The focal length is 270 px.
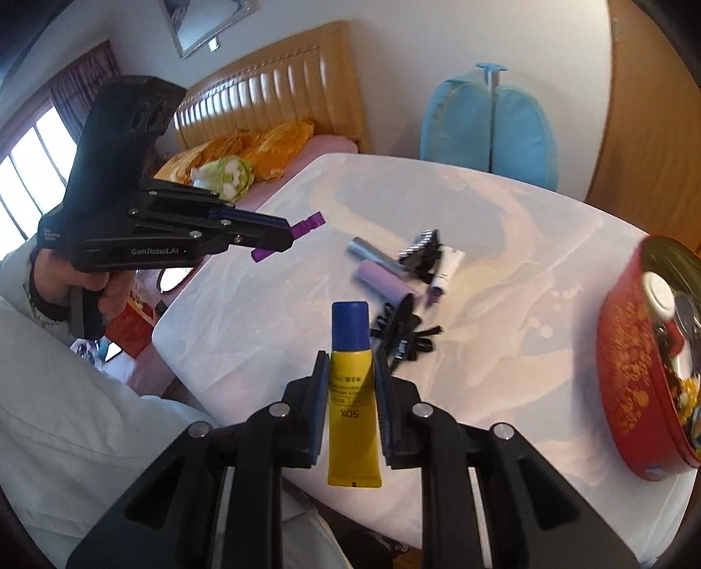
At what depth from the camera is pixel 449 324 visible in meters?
0.246

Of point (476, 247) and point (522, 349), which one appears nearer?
point (522, 349)

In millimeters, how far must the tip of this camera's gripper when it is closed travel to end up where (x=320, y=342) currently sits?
138

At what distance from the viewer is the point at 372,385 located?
11.6 centimetres

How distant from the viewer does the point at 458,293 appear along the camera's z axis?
0.867ft

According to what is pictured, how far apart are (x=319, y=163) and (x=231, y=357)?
415 mm

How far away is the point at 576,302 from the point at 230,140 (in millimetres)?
1654

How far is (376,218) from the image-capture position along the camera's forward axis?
36.0 centimetres

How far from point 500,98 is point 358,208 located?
0.599 m

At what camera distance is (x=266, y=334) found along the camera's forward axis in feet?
0.920

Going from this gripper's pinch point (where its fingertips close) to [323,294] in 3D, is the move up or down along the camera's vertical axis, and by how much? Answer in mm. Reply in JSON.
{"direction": "up", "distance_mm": 33}

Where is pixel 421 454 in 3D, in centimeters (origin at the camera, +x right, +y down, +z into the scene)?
(2.0, 4.8, 6.6)

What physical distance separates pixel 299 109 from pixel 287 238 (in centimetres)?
125.6

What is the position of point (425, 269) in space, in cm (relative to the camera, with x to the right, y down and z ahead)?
(7.5, -2.3, 27.6)

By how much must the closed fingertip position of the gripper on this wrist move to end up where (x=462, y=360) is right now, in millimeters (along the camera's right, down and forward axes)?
(96, 26, 92)

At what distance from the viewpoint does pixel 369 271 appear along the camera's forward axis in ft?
0.937

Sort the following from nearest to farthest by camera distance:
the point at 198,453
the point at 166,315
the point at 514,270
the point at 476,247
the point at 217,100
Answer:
the point at 198,453, the point at 514,270, the point at 476,247, the point at 166,315, the point at 217,100

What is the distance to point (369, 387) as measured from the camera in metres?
0.115

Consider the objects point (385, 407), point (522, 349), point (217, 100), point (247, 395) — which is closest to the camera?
point (385, 407)

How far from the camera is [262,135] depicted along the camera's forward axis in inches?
46.39

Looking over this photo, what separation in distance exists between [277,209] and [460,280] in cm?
31.4

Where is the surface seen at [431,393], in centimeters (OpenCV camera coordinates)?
(6.6, 8.7, 21.1)

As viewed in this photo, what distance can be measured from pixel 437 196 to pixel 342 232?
0.502ft

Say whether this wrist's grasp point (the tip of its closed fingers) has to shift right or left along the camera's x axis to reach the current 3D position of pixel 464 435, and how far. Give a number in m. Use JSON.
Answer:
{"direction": "right", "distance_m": 0.033}

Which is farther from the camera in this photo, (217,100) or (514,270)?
(217,100)

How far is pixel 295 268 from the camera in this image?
0.332 meters

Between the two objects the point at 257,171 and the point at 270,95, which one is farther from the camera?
the point at 270,95
